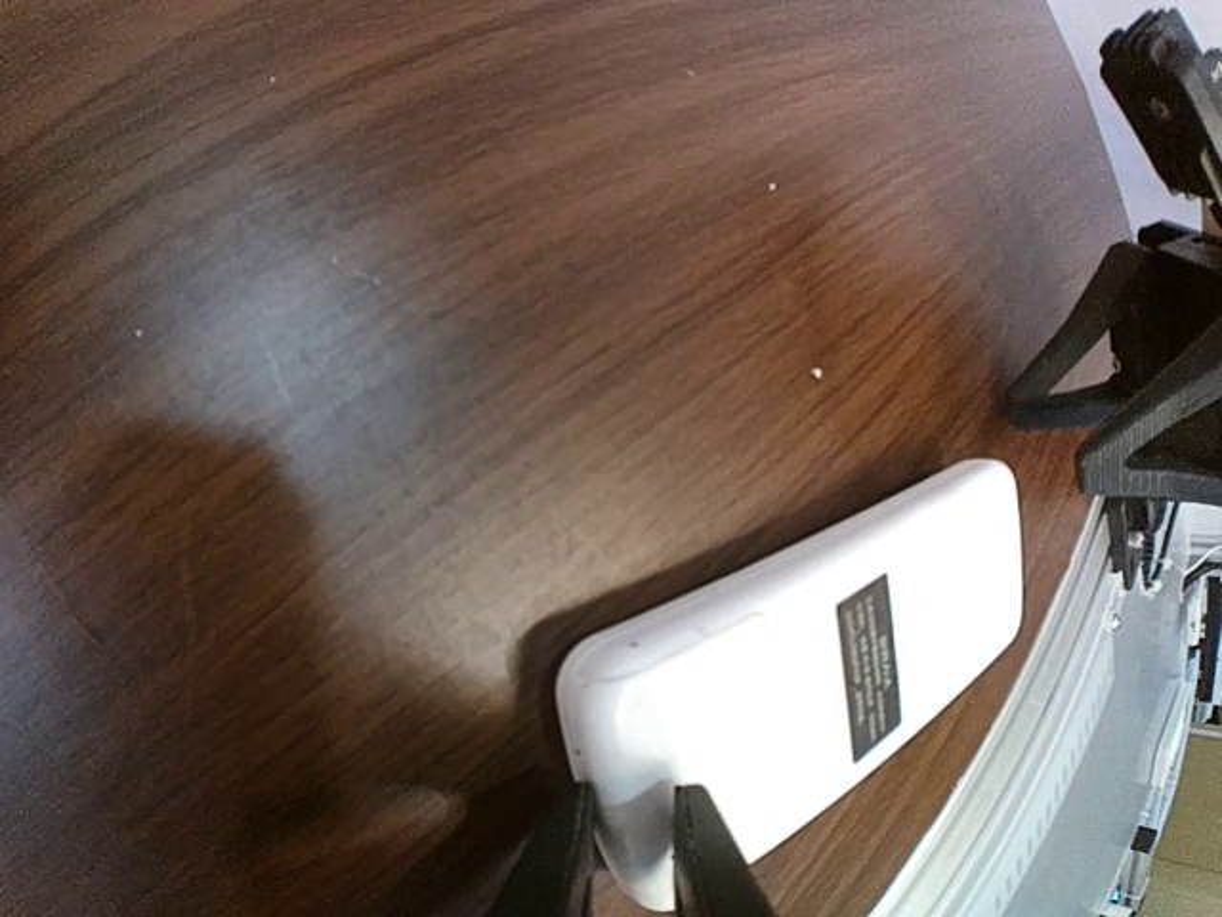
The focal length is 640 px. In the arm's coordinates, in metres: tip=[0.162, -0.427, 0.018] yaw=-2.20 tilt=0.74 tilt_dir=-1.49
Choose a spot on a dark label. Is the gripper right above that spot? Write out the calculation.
Dark label: at (867, 640)
Where the gripper would land: (634, 811)
Offset right in the picture ≈ 0.051 m
Offset up in the picture ≈ 0.021 m
Picture right, in the arm's axes = (cos(yaw), sin(yaw)) = (cos(-2.20), sin(-2.20)) = (-0.589, -0.808)
Picture up, in the arm's axes = (-sin(yaw), cos(yaw)) = (0.808, -0.589)
Move = offset right * picture right + offset up * picture up = 0.051 * (-0.589, -0.808) + 0.021 * (0.808, -0.589) = (-0.013, -0.054) m
Goal = tip + move = (0.162, -0.427) + (-0.013, -0.054) = (0.149, -0.481) m
Distance to move = sqrt((-0.013)^2 + (-0.054)^2) = 0.056 m
Lined up (within 0.02 m)? 0.056 >= 0.02, so no
